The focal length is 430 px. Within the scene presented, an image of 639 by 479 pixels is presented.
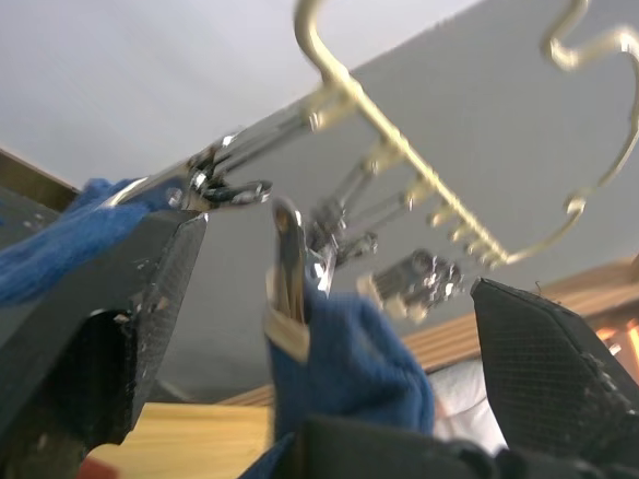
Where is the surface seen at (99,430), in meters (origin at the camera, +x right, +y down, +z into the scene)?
(-0.036, 0.031, 0.070)

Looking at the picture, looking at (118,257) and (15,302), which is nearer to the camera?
(118,257)

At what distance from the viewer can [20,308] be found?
0.07 metres

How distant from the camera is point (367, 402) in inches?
4.06

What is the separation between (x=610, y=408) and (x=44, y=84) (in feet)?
3.25

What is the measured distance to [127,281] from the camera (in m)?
0.07

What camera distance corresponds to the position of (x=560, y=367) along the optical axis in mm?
77

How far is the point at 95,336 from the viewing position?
0.06m

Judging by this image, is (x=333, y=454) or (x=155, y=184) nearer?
(x=333, y=454)

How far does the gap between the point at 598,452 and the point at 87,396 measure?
0.08 m

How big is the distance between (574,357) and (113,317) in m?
0.08

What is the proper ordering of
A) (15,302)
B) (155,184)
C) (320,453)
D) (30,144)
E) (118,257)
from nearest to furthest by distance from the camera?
1. (320,453)
2. (118,257)
3. (15,302)
4. (155,184)
5. (30,144)

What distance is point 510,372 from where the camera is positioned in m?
0.09

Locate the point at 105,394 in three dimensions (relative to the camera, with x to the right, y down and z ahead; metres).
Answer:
(-0.035, 0.025, 0.068)

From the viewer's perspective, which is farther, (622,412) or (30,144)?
(30,144)

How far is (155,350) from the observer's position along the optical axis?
0.244 ft

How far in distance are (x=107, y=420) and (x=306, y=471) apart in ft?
0.13

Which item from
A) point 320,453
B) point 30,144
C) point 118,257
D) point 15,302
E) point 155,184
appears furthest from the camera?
point 30,144

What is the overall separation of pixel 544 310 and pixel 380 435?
51mm

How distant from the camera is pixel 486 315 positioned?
0.341 feet

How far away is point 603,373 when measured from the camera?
0.232 feet

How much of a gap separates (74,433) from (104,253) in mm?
29

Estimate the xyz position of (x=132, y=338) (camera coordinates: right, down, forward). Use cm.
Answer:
(-2.8, 1.5, 6.4)
